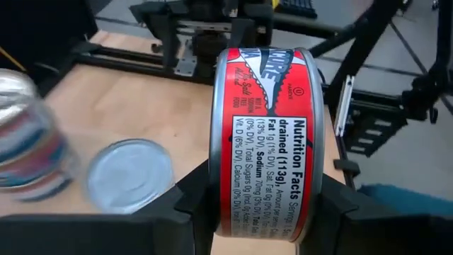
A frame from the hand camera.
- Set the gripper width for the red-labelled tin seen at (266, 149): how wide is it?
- Approx. 37 millimetres
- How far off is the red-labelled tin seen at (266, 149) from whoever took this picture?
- Approx. 73 millimetres
